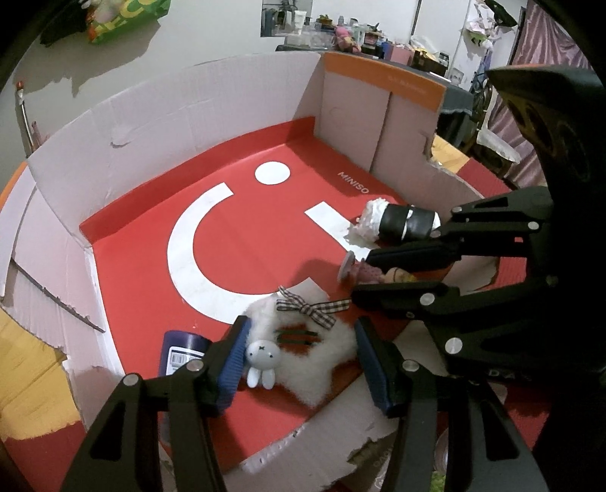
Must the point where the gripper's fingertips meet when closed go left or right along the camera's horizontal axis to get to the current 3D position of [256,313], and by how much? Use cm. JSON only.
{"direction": "left", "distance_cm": 2.4}

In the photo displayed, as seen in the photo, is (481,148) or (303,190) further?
(481,148)

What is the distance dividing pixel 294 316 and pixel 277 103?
0.621ft

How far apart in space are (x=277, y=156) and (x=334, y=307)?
6.30 inches

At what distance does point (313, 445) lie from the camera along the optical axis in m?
0.082

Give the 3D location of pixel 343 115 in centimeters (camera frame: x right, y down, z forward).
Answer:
(4.0, -14.5, 19.3)

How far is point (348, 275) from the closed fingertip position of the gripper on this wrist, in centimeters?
4.1

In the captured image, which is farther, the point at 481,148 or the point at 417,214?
the point at 481,148

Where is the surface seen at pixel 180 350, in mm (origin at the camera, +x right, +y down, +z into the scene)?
(-54, 39, 88)

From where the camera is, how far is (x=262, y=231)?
16.4 cm

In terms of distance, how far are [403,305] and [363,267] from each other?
4.3cm

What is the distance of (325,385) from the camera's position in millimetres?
102

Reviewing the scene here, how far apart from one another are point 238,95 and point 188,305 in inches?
6.67

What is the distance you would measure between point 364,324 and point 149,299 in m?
0.132

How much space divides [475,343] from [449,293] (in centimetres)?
2.8

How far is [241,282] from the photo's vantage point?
0.140 meters

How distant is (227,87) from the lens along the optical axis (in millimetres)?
142

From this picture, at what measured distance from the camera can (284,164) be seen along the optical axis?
206mm

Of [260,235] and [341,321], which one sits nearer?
[341,321]

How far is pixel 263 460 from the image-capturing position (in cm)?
7.8

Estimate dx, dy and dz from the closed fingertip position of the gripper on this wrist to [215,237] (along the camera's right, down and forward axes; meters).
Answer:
(-0.062, -0.053, 0.027)

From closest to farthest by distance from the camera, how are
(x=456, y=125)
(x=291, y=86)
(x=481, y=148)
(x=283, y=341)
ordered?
(x=283, y=341) < (x=291, y=86) < (x=456, y=125) < (x=481, y=148)

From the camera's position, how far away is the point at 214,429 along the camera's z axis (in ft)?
0.296

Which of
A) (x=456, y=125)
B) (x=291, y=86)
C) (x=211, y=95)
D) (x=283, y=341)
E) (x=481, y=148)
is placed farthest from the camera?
(x=481, y=148)

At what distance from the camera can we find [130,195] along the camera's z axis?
14.4 centimetres

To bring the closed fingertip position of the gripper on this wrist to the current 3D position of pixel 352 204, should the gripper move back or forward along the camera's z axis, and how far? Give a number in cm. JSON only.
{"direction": "forward", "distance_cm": 5.4}

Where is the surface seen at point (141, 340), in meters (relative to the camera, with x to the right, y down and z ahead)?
(-0.100, 0.049, 0.113)
